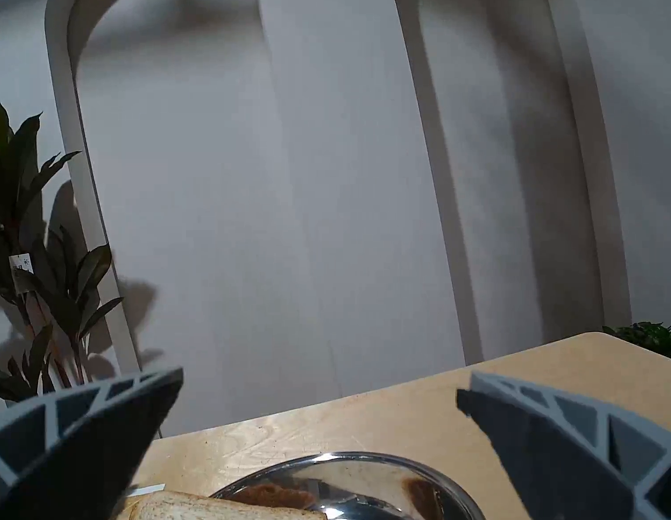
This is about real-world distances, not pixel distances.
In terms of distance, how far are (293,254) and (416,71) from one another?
0.930m

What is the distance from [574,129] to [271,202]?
1.399m

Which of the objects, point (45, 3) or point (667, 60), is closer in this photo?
point (45, 3)

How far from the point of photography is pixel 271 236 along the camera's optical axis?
5.715 ft

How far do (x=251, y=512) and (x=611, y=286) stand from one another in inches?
80.17

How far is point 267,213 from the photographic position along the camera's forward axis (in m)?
1.733

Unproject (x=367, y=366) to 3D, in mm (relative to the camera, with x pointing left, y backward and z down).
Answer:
(-126, -1671, 416)

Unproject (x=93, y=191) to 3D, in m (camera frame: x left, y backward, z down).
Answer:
(0.951, -1.611, -0.268)

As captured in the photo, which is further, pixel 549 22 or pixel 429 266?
pixel 549 22

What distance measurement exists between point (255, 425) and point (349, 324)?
1191mm

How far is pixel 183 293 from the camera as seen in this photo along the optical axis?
1.721m

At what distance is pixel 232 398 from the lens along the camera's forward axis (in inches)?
70.07

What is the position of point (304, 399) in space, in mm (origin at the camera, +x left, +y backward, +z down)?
(131, -1814, 593)

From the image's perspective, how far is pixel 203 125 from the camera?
1.674 meters

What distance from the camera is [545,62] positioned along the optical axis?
183.6 centimetres

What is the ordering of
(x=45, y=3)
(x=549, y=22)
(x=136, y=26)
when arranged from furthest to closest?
(x=549, y=22) > (x=136, y=26) > (x=45, y=3)

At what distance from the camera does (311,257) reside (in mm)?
1597

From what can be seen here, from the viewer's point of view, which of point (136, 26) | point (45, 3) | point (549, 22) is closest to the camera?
point (45, 3)

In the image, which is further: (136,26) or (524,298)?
(524,298)

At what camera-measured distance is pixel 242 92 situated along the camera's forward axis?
5.514 ft

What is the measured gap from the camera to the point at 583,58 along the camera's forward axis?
169.9 cm

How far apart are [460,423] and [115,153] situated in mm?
1699

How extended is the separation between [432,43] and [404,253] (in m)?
0.921
